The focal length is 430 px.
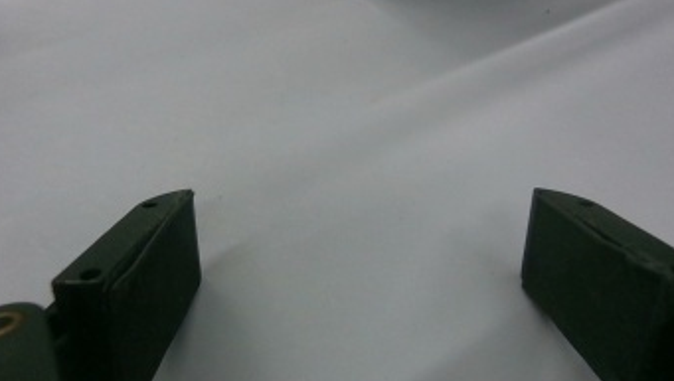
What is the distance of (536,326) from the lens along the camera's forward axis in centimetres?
9.7

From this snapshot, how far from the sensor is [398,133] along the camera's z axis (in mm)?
138

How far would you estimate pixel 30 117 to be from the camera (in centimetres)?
13.9

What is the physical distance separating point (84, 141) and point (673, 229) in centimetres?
17.4

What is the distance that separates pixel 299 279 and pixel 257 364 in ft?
0.07

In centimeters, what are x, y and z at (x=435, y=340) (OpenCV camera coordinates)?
(2.2, 3.3, 9.7)

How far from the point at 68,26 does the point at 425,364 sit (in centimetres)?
18.7

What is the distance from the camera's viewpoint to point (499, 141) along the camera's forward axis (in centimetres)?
13.8

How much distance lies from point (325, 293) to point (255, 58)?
0.10 meters

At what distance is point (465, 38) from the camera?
0.577 ft

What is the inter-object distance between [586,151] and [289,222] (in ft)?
0.32

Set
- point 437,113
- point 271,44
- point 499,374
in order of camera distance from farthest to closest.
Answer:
point 271,44, point 437,113, point 499,374

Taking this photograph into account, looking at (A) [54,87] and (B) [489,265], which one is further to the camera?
(A) [54,87]

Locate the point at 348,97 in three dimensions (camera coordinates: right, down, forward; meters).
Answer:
(0.004, -0.032, 0.149)

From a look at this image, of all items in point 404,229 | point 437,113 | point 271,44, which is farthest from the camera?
point 271,44

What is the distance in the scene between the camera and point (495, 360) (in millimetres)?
94

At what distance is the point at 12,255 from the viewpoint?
106 mm

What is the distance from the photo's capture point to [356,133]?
0.452ft

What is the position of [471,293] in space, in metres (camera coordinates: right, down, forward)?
(0.032, 0.025, 0.104)

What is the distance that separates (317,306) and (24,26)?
0.17m

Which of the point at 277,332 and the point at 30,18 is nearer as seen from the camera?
the point at 277,332

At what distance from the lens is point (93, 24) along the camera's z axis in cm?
17.5

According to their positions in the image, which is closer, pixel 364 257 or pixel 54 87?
pixel 364 257
